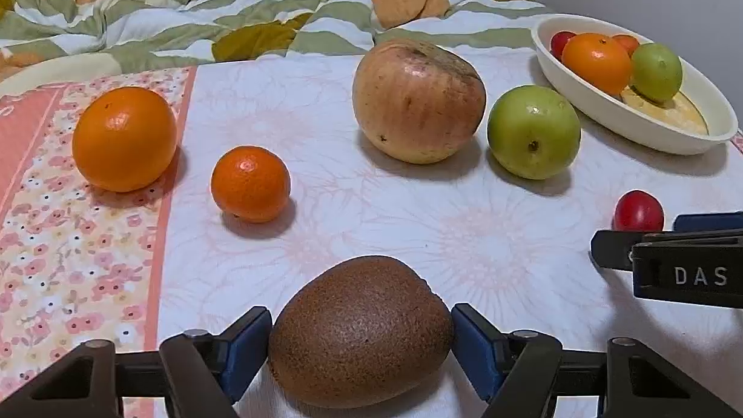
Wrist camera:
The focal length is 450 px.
<question>Suppose the image is a map with north at the top. Is the small orange near (124, 139) north of the brown fruit near (366, 330)?</question>
<answer>yes</answer>
<question>Measuring distance in pixels from the image's bottom edge, which of the brown fruit near (366, 330) or the small orange near (124, 139) is closer?</question>
<answer>the brown fruit</answer>
<question>On which side should I place a label so it sits over the small orange near (124, 139), left or right?</question>
<answer>left</answer>
<question>In the horizontal range covered by the small orange near (124, 139) and the brown fruit near (366, 330), is the small orange near (124, 139) at the left or right end?</question>
<answer>left</answer>
<question>Would the brown fruit near (366, 330) need a longer hook than the small orange near (124, 139) to pull it in to the camera?</question>
<answer>no</answer>
